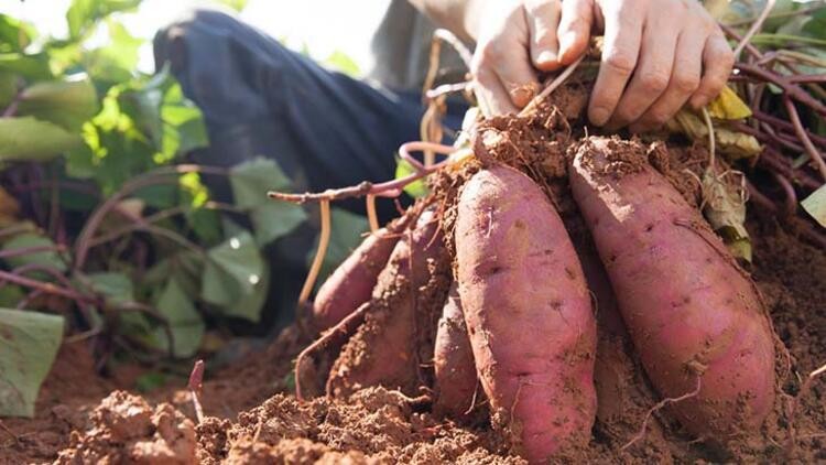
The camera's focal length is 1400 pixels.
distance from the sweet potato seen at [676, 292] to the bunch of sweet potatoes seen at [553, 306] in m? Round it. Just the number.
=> 0.07
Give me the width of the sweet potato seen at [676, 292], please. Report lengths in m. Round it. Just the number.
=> 0.07
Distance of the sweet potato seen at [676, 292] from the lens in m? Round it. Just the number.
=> 0.76
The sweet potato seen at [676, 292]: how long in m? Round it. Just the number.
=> 0.18
